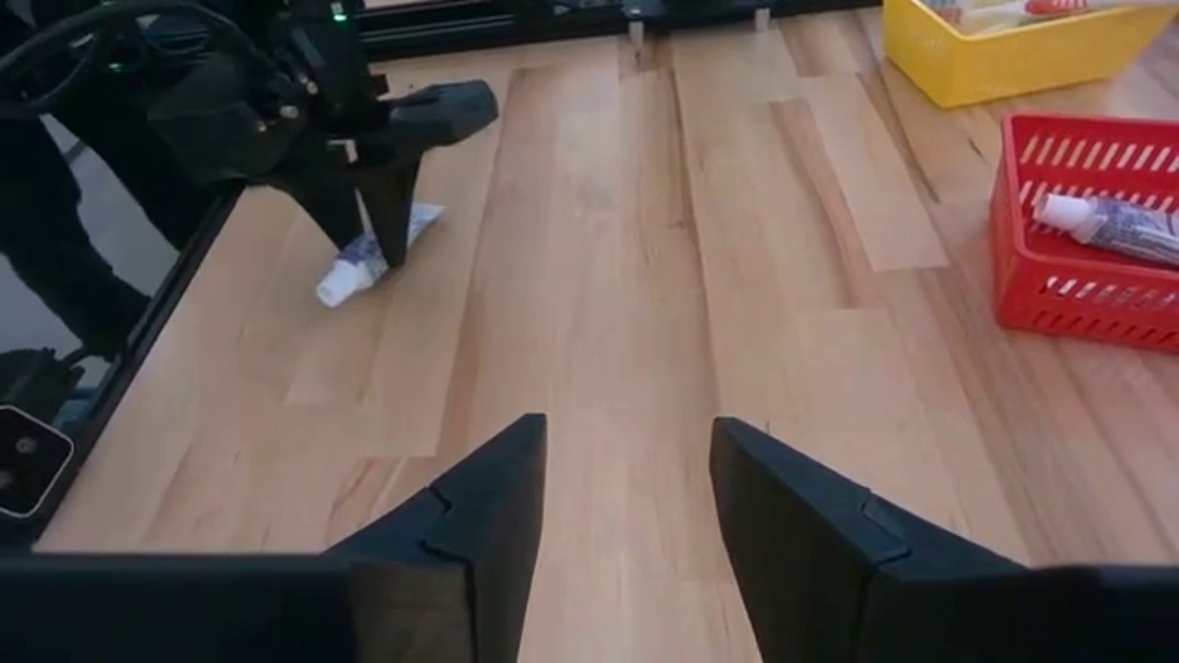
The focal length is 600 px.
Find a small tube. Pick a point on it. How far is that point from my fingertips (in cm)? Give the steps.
Where the fingertips would meet: pixel (642, 436), depth ≈ 10.9 cm
Small tube: pixel (1111, 223), depth ≈ 30.4 cm
Forward = object depth − fingertip depth = 30.4 − 10.9 = 19.5 cm
Right of the fingertips ≈ 26.1 cm
Down from the fingertips ≈ -7.5 cm
Straight-line distance = √(forward² + right² + down²) = √(19.5² + 26.1² + (-7.5)²) = 33.4 cm
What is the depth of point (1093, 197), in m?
0.314
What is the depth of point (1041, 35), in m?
0.361
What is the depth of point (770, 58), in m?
0.475
